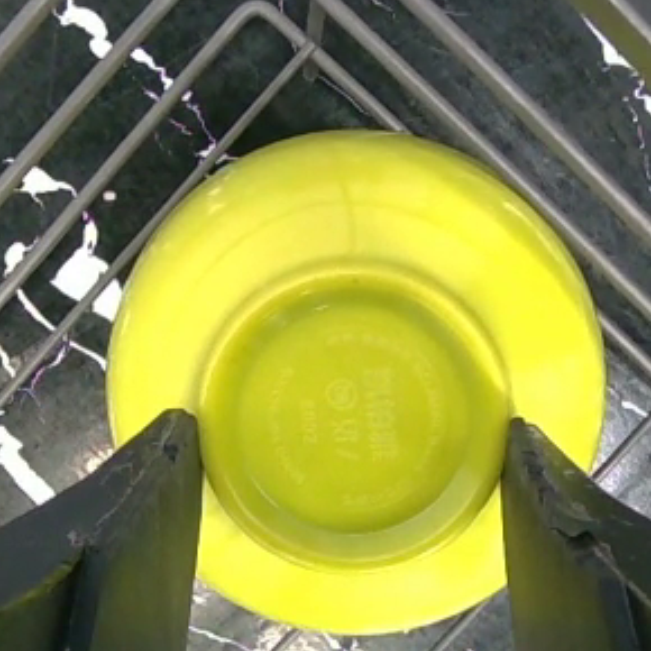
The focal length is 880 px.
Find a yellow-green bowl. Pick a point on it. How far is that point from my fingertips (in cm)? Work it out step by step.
Where the fingertips would meet: pixel (360, 440), depth ≈ 14.9 cm
Yellow-green bowl: pixel (351, 301), depth ≈ 14.3 cm
Ahead = object depth − fingertip depth = 14.3 − 14.9 = -0.6 cm
Right of the fingertips ≈ -0.1 cm
Down from the fingertips ≈ -2.3 cm
Distance = √(ahead² + right² + down²) = √((-0.6)² + (-0.1)² + (-2.3)²) = 2.4 cm
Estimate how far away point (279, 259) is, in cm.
15.2
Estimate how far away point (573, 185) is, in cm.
22.9
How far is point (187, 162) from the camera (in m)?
0.222
